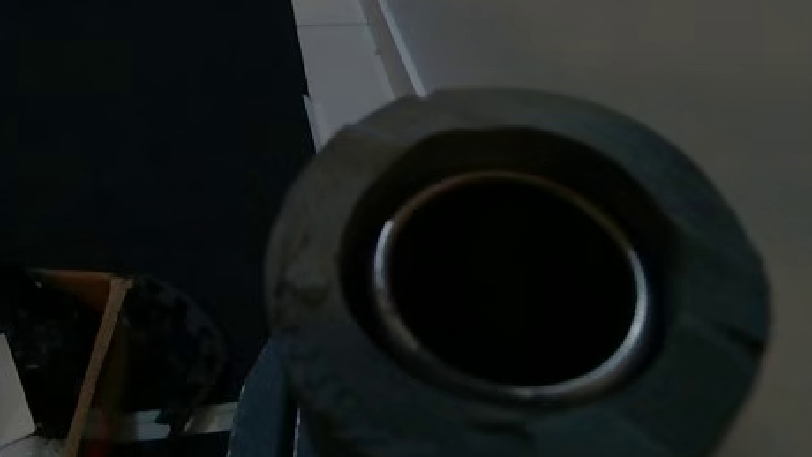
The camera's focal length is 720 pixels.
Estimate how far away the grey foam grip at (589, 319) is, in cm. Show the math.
Actual size ≈ 5.2 cm
Endpoints: (270, 319), (766, 319)
Apparent size = 766 - 270 = 496 px
Depth = focal length × actual size / apparent size = 720 × 5.2 / 496 = 7.5 cm
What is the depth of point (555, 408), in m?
0.073
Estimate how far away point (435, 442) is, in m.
0.072
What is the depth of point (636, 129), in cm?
7.9
